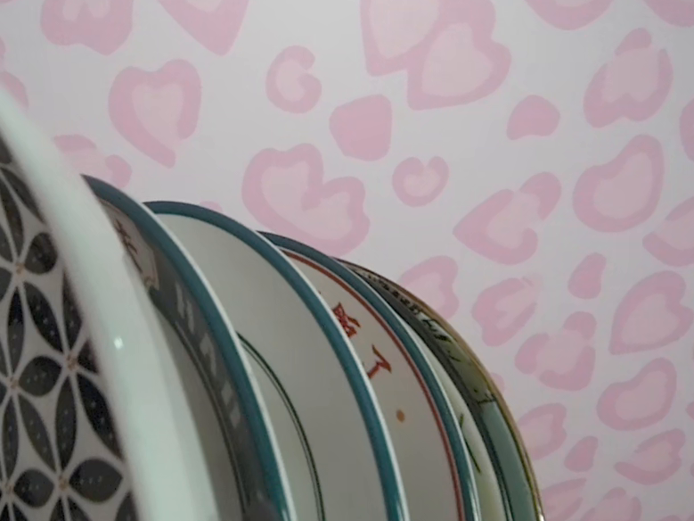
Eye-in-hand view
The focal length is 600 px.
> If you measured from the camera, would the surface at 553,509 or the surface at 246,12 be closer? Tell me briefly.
The surface at 246,12 is closer.
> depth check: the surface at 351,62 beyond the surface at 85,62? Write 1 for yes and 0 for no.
1
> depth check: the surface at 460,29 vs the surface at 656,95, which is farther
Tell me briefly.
The surface at 656,95, by depth.
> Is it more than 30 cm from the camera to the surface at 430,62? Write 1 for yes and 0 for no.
1
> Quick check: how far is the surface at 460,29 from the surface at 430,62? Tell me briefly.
About 2.6 cm.
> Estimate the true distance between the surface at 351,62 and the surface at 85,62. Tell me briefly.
The distance is about 16.9 cm.
